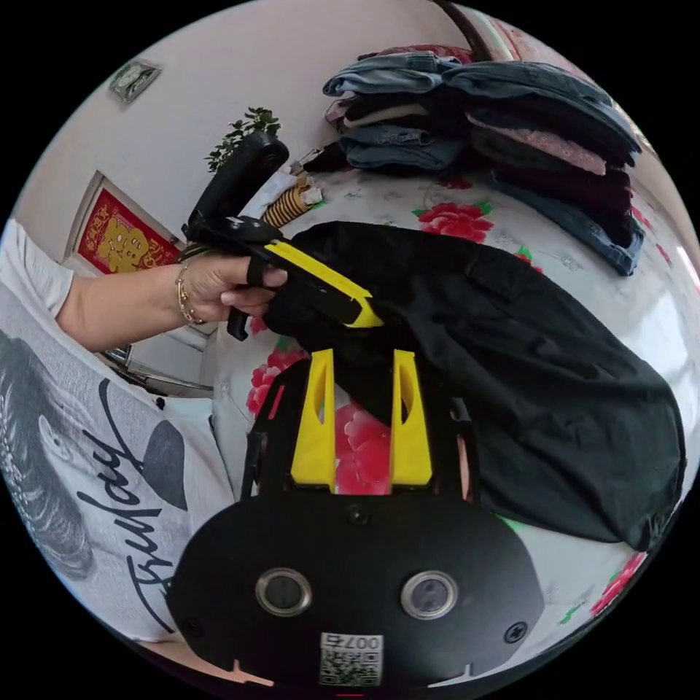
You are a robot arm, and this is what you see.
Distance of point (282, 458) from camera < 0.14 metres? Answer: yes
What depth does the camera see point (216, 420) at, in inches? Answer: 11.9
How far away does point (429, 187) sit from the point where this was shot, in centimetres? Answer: 34.5
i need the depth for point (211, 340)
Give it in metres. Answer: 1.714
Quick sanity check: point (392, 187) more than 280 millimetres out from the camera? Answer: yes
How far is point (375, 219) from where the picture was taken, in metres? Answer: 0.356
